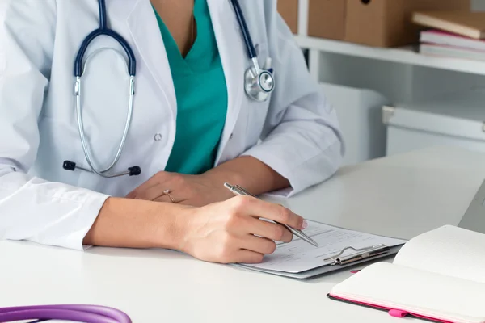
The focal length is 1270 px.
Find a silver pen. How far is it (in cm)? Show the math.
Location: (291, 229)
Opposite edges: (225, 182), (317, 246)
Span in pixels = √((317 - 225)² + (246 - 182)²) = 112 px
Real span ≈ 13.4 cm
Depth = focal length · real span / span in pixels = 1270 · 13.4 / 112 = 151.9 cm
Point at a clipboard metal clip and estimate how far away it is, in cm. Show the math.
Location: (358, 254)
Opposite edges: (324, 260), (390, 248)
Span in pixels = √((390 - 324)² + (260 - 248)²) = 67 px
Real span ≈ 7.7 cm
Depth = focal length · real span / span in pixels = 1270 · 7.7 / 67 = 146.0 cm
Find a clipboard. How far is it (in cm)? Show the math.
Location: (338, 259)
Opposite edges: (233, 264), (402, 245)
Span in pixels = √((402 - 233)² + (264 - 245)²) = 170 px
Real span ≈ 19.5 cm
Depth = focal length · real span / span in pixels = 1270 · 19.5 / 170 = 145.7 cm
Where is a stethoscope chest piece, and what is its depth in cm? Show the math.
Location: (259, 83)
Opposite edges: (251, 67), (265, 100)
Span in pixels = √((265 - 251)² + (100 - 67)²) = 36 px
Real span ≈ 5.2 cm
Depth = focal length · real span / span in pixels = 1270 · 5.2 / 36 = 183.4 cm
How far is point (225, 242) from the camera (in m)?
1.445
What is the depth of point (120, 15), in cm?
168.6
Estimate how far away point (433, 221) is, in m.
1.646
